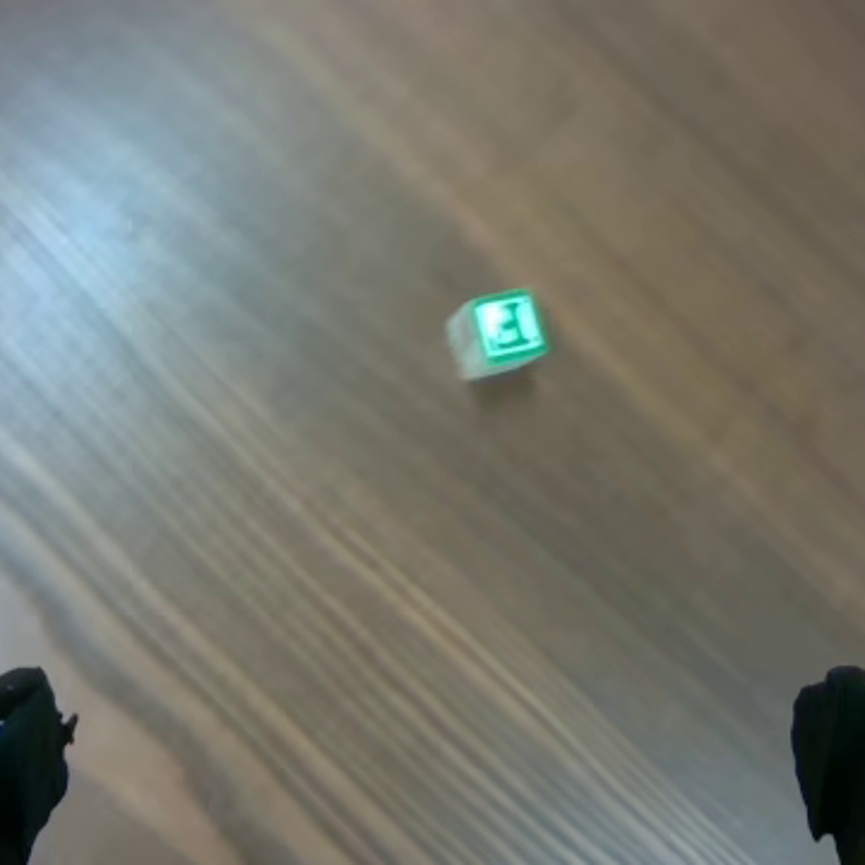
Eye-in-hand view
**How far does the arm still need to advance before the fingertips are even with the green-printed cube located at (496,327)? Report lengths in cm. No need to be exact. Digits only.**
25

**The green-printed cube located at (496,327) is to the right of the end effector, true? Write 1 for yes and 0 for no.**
1

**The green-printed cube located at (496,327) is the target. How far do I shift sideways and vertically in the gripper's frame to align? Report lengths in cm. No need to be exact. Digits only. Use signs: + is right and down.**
2, 3

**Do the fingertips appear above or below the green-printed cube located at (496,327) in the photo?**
below

